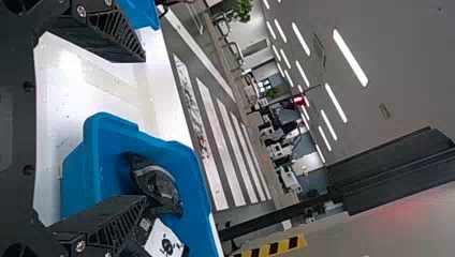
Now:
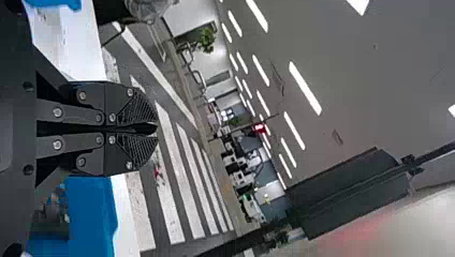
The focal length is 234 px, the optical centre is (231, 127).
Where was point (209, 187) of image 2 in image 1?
[248, 159]
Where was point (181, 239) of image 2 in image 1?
[225, 206]
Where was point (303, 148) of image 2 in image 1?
[344, 120]
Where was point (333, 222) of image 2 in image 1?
[375, 200]
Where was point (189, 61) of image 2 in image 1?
[226, 33]
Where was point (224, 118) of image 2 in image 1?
[261, 89]
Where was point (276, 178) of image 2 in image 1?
[314, 150]
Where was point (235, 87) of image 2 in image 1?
[272, 56]
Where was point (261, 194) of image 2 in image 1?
[298, 165]
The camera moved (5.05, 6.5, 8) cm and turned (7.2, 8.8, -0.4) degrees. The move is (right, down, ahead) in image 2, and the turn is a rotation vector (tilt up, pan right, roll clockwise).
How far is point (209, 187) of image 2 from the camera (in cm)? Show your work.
In image 1: (248, 159)
Lens distortion: small
With the camera's turn undone = (248, 159) rotated by (-7.2, -8.8, 0.4) degrees = (212, 190)
Parallax in x = 212 - 209 = 3 px, too small to triangulate
Depth ≈ 523.8 cm
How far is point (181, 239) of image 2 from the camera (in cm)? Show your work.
In image 1: (225, 206)
Lens distortion: small
With the camera's turn undone = (225, 206) rotated by (-7.2, -8.8, 0.4) degrees = (187, 242)
Parallax in x = 187 - 181 = 6 px, too small to triangulate
Depth ≈ 258.9 cm
